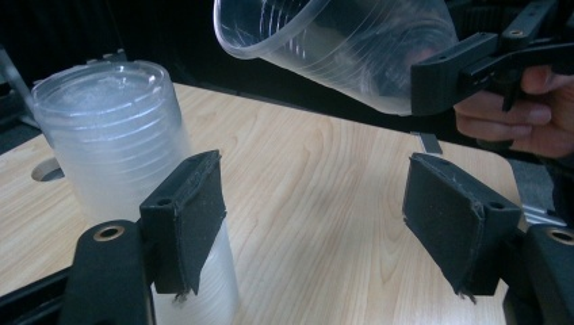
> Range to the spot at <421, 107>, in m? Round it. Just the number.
0.13
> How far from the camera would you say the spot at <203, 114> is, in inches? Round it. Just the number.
18
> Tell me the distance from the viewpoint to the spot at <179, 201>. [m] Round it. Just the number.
0.07
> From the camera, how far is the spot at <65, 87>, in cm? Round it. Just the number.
11
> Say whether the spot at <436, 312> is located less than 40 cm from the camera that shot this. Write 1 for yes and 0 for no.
1
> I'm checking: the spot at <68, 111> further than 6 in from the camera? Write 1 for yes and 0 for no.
0
